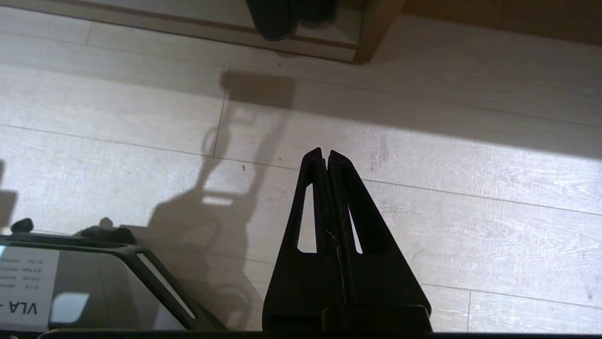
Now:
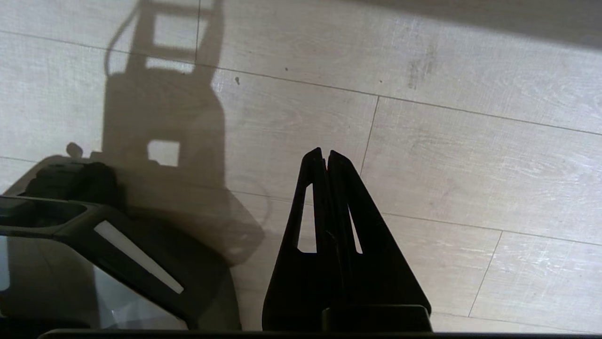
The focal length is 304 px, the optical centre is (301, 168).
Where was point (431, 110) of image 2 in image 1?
[389, 187]
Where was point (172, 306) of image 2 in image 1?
[187, 323]
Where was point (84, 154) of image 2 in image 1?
[114, 225]
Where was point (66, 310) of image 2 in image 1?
[102, 321]
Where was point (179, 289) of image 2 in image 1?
[193, 316]
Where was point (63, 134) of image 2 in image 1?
[100, 211]
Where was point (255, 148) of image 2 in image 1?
[255, 220]
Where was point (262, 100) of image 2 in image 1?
[261, 182]
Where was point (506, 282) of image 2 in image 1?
out of view
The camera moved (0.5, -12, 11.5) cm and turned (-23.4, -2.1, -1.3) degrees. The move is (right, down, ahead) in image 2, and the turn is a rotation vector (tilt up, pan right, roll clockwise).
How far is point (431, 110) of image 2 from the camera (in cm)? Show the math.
Match in image 1: (389, 187)
Lens distortion: small
Without the rotation = (389, 187) rotated by (23.4, 2.1, 1.3) degrees = (408, 60)
Disparity in y = 60 - 110 = -50 px
Pixels from centre = 60 - 168 = -108 px
Depth = (focal length * move down - pixels from centre * move ahead) / disparity = (304 * (-12) - (-108) * 11.5) / (-50) = (-3648 - (-1242)) / (-50) = -2406 / (-50) = 48.1 cm
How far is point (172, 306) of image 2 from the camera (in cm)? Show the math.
Match in image 1: (187, 323)
Lens distortion: small
Without the rotation = (187, 323) rotated by (23.4, 2.1, 1.3) degrees = (209, 184)
Disparity in y = 184 - 306 = -122 px
Pixels from centre = 184 - 168 = 16 px
Depth = (focal length * move down - pixels from centre * move ahead) / disparity = (304 * (-12) - 16 * 11.5) / (-122) = (-3648 - 184) / (-122) = -3832 / (-122) = 31.4 cm
